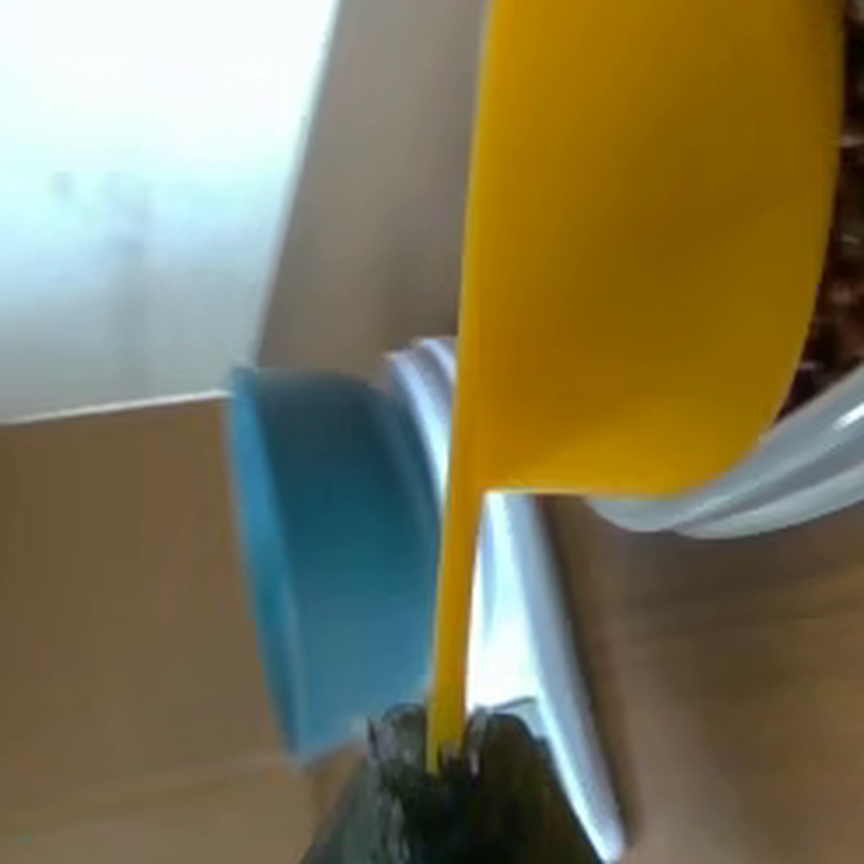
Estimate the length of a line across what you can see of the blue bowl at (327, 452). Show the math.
Physical span ≈ 13.6 cm
Edge pixels: (319, 376), (363, 723)
Span in the image = √((363 - 319)² + (723 - 376)²) = 350 px
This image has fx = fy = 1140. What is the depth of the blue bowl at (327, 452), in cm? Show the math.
Distance = focal length × physical span / span in the image = 1140 × 13.6 / 350 = 44.3 cm
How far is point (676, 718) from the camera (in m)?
0.36
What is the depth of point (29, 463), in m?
1.25
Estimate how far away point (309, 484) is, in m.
0.42
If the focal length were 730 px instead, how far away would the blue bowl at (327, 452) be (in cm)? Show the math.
Distance = focal length × physical span / span in the image = 730 × 13.6 / 350 = 28.4 cm
